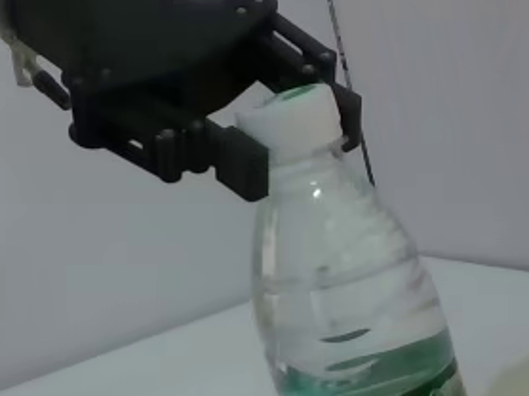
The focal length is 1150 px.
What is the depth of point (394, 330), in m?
0.39
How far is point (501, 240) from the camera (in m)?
0.93
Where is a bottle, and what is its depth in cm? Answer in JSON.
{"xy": [349, 318], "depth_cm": 38.7}
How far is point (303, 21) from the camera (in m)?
1.02
